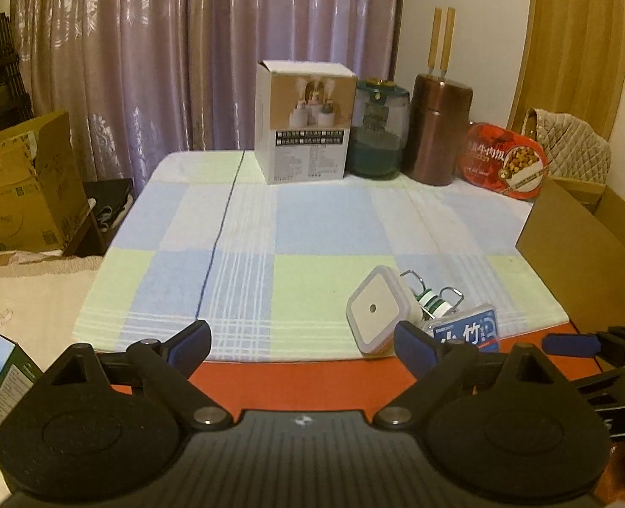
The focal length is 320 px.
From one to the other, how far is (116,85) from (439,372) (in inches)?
61.43

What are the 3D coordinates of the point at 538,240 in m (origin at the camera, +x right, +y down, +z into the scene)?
(0.325, -0.018, 0.372)

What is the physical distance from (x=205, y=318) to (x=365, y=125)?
375 mm

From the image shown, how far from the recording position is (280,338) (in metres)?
0.28

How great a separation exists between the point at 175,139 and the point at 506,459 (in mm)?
1528

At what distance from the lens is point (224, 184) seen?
0.48 metres

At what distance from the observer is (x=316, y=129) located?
45.3cm

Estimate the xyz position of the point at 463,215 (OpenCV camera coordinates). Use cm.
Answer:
(24.8, -6.2, 47.7)

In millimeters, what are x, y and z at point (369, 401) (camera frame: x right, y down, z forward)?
(47, 122, 241)

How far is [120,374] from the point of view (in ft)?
0.26

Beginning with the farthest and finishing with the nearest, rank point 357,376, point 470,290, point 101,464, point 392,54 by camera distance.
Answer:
1. point 392,54
2. point 470,290
3. point 357,376
4. point 101,464

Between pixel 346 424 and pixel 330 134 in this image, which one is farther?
pixel 330 134

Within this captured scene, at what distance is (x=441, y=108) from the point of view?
1.533 feet

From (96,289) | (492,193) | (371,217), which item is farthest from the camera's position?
(492,193)

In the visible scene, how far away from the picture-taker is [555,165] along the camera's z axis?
60.1cm

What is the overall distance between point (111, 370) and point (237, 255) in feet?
0.95

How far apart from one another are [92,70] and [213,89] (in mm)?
599

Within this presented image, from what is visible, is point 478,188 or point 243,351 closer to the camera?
point 243,351

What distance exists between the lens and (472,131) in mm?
534

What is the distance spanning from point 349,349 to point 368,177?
344 mm

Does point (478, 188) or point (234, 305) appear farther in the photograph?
point (478, 188)

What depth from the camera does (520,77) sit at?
0.53m

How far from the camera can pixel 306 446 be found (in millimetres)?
52
